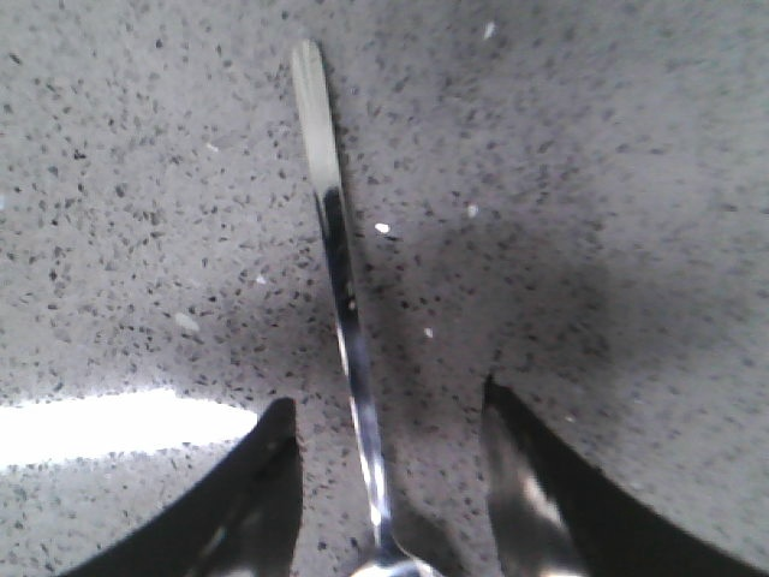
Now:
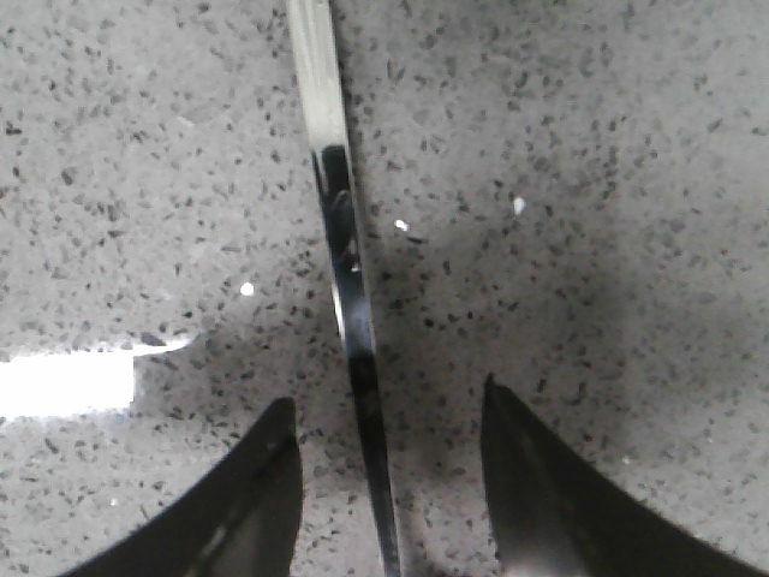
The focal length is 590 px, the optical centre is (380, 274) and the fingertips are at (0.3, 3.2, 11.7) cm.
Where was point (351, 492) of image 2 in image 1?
[344, 446]
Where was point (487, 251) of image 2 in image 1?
[449, 247]
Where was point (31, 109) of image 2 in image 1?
[94, 140]
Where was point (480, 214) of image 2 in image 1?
[442, 218]
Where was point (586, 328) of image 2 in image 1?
[531, 308]
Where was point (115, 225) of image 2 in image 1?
[156, 228]
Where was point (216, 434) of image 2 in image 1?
[234, 397]
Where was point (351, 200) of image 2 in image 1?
[342, 210]
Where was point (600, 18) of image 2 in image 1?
[527, 68]
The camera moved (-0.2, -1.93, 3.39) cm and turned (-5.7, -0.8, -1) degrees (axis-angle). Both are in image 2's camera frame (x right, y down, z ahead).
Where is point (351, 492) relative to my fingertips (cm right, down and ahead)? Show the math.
Same point in image 1: (344, 446)
Lens distortion: small
Corrected for the turn = (344, 446) rotated by (5.7, 0.8, 1) degrees = (351, 383)
Parallax in y = 383 − 492 = -109 px
Pixels from centre = 383 − 274 = 109 px
Depth = (focal length × move down − pixels from centre × move ahead) / parallax = (590 × (-1.93) − 109 × 3.39) / (-109) = (-1138.7 − 369.51) / (-109) = -1508.21 / (-109) = 13.8 cm
Right of the camera = (x − centre x) × depth / focal length = (351 − 380) × 13.8 / 590 = -0.7 cm
Down from the camera = (y − centre y) × depth / focal length = (492 − 274) × 13.8 / 590 = 5.1 cm
From the fingertips = (right, down, depth) − fingertips = (-0.7, 5.1, 13.8) − (0.3, 3.2, 11.7) = (-1.0, 1.9, 2.1) cm
Between the fingers? no
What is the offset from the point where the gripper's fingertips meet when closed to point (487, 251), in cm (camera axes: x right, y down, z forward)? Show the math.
Same point in image 1: (449, 247)
Lens distortion: small
Corrected for the turn = (449, 247) rotated by (5.7, 0.8, 1) degrees = (459, 189)
Parallax in y = 189 − 251 = -62 px
Pixels from centre = 189 − 274 = -85 px
Depth = (focal length × move down − pixels from centre × move ahead) / parallax = (590 × (-1.93) − (-85) × 3.39) / (-62) = (-1138.7 − (-288.15)) / (-62) = -850.55 / (-62) = 13.7 cm
Right of the camera = (x − centre x) × depth / focal length = (487 − 380) × 13.7 / 590 = 2.5 cm
Down from the camera = (y − centre y) × depth / focal length = (251 − 274) × 13.7 / 590 = -0.5 cm
From the fingertips = (right, down, depth) − fingertips = (2.5, -0.5, 13.7) − (0.3, 3.2, 11.7) = (2.2, -3.7, 2.0) cm
Between the fingers? no
